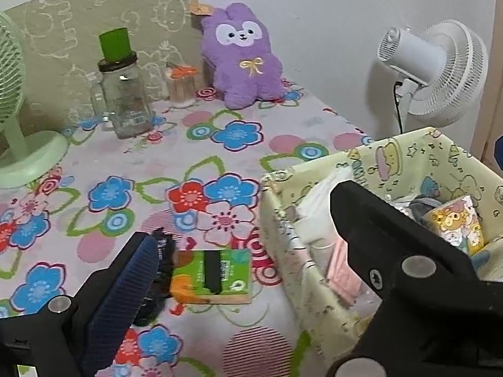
To centre the white fan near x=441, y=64 in the frame, would a right or left pan of the camera help?
Answer:
right
With x set to the white fan's center column, would img[:, :x] contain the purple plush toy's center?
Answer:
yes
